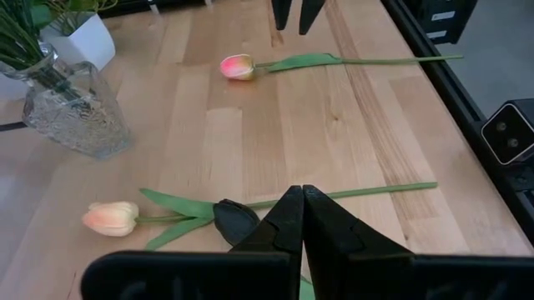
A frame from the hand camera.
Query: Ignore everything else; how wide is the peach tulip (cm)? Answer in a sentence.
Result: The breadth of the peach tulip is about 3.1 centimeters.
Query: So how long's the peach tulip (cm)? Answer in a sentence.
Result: The actual length of the peach tulip is close to 5.2 centimeters.
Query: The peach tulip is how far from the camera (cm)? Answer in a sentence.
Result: From the look of it, the peach tulip is 25.1 centimeters from the camera.
